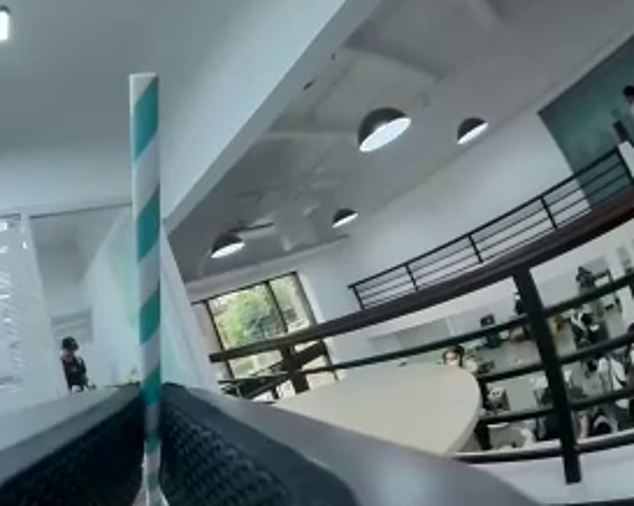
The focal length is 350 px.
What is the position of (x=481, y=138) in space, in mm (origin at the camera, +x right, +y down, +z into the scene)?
(2693, -1692, 5694)

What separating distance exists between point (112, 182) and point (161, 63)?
96.8 centimetres

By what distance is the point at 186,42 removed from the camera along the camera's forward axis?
190.1 centimetres

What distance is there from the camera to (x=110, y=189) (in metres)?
2.181

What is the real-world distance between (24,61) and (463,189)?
6.237 meters

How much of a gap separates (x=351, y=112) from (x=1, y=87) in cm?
449.7

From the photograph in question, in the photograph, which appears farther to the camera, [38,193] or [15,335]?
[38,193]

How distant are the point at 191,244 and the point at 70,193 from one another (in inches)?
111.57

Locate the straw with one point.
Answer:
(145, 261)

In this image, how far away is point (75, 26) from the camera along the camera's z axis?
1673 mm

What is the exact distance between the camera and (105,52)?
200.9cm

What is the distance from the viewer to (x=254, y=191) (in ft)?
18.732

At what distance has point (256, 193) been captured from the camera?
5.778 meters

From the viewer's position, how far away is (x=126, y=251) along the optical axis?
7.848 feet

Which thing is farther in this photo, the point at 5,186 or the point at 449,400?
the point at 5,186

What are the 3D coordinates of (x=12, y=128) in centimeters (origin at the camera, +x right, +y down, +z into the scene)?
(-209.3, -88.0, 173.7)

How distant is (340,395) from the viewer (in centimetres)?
140.3
